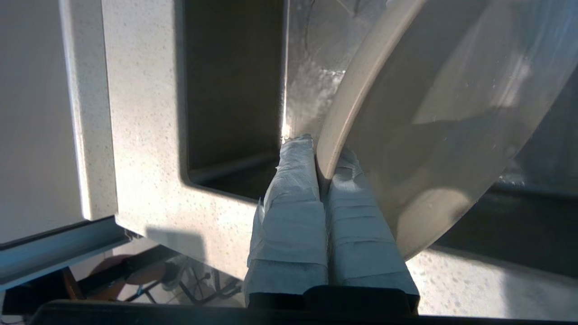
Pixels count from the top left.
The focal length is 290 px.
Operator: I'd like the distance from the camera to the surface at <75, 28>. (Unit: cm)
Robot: 38.3 cm
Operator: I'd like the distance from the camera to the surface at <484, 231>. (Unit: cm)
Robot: 27.3 cm
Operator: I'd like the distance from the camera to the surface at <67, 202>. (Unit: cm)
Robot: 42.5 cm
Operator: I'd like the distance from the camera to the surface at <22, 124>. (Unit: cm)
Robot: 36.9 cm
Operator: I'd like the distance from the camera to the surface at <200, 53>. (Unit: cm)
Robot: 37.8 cm
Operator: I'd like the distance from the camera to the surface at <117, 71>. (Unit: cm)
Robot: 41.0 cm
